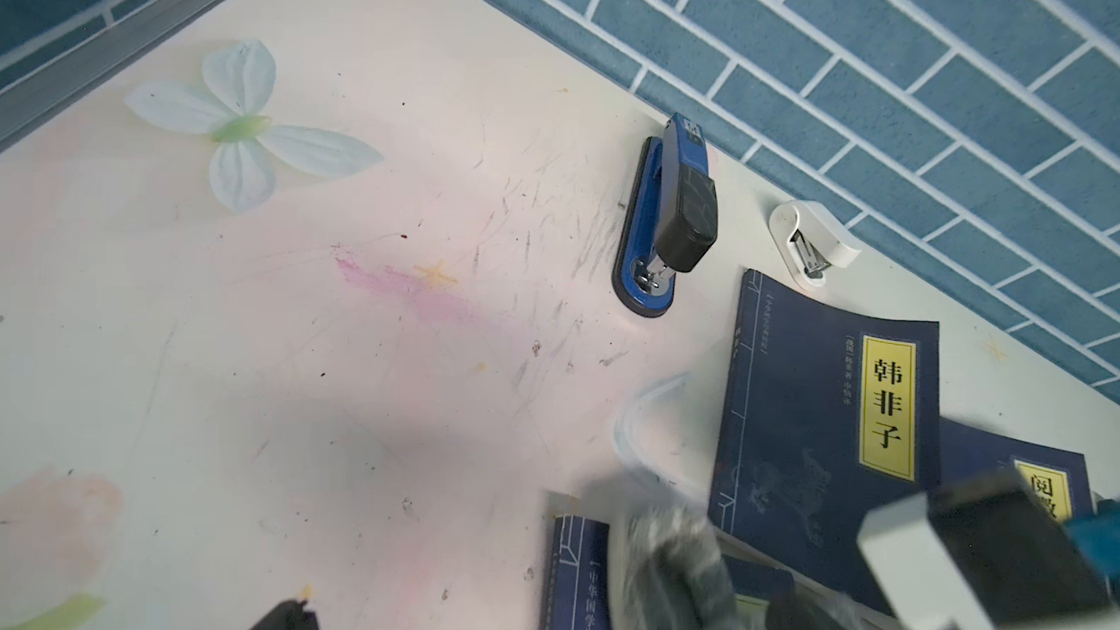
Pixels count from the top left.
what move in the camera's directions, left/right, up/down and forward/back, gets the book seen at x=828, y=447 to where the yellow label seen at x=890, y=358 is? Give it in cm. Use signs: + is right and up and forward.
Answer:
[+5.9, +4.8, +3.0]
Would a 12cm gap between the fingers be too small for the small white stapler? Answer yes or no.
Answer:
No.
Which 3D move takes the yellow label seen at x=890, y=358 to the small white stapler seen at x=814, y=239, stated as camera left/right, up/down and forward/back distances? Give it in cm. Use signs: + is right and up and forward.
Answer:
[-2.7, +8.0, +4.0]
